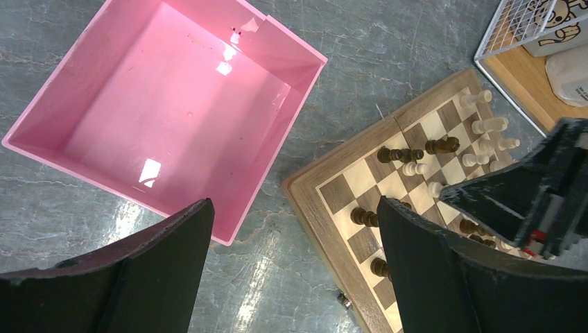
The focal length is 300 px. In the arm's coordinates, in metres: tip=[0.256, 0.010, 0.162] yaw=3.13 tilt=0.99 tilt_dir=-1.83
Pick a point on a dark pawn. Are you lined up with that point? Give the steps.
Dark pawn: at (439, 146)
Where the gripper would land, going straight down: (258, 198)
Gap right in the image ~ 0.206 m
Gap up in the image ~ 0.052 m
Image right, in the arm's axes = (cos(yaw), sin(yaw)) = (cos(3.13), sin(3.13)) = (-1.000, 0.012)
Image up, in the arm's axes = (-sin(yaw), cos(yaw)) = (-0.012, -1.000)
Move = gap right * image right + gap up * image up = 0.206 * (-1.000, 0.012) + 0.052 * (-0.012, -1.000) = (-0.207, -0.050) m
Target = tip + move = (0.256, 0.010) + (-0.207, -0.050) = (0.049, -0.040) m
Length of the move = sqrt((-0.207)**2 + (-0.050)**2) = 0.213 m
Lined up (within 0.02 m)? 0.213 >= 0.02, so no
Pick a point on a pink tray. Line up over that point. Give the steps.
Pink tray: at (160, 114)
Where the gripper would land, going straight down: (258, 198)
Gap right in the image ~ -0.073 m
Gap up in the image ~ 0.074 m
Image right, in the arm's axes = (cos(yaw), sin(yaw)) = (cos(3.13), sin(3.13)) = (-1.000, 0.012)
Image up, in the arm's axes = (-sin(yaw), cos(yaw)) = (-0.012, -1.000)
Move = gap right * image right + gap up * image up = -0.073 * (-1.000, 0.012) + 0.074 * (-0.012, -1.000) = (0.072, -0.075) m
Target = tip + move = (0.256, 0.010) + (0.072, -0.075) = (0.328, -0.065) m
Length of the move = sqrt(0.072**2 + (-0.075)**2) = 0.104 m
Lined up already (within 0.02 m)? 0.104 >= 0.02, so no
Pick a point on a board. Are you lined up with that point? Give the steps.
Board: at (342, 183)
Where the gripper would land, going straight down: (258, 198)
Gap right in the image ~ 0.098 m
Gap up in the image ~ 0.012 m
Image right, in the arm's axes = (cos(yaw), sin(yaw)) = (cos(3.13), sin(3.13)) = (-1.000, 0.012)
Image up, in the arm's axes = (-sin(yaw), cos(yaw)) = (-0.012, -1.000)
Move = gap right * image right + gap up * image up = 0.098 * (-1.000, 0.012) + 0.012 * (-0.012, -1.000) = (-0.098, -0.011) m
Target = tip + move = (0.256, 0.010) + (-0.098, -0.011) = (0.158, -0.001) m
Length of the move = sqrt((-0.098)**2 + (-0.011)**2) = 0.099 m
Lined up (within 0.02 m)? 0.099 >= 0.02, so no
